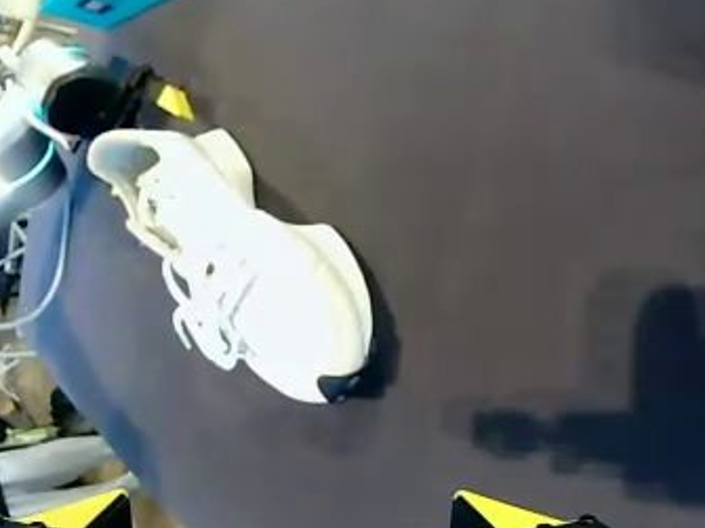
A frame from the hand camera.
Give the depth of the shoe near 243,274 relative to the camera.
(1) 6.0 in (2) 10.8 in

2

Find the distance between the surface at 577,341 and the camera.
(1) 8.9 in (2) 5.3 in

1

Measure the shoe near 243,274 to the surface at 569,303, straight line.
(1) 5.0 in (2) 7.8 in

2

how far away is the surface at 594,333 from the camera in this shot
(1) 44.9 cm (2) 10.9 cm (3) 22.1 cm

3

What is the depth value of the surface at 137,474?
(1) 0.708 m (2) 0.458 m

2

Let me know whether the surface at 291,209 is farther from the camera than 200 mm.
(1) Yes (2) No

1

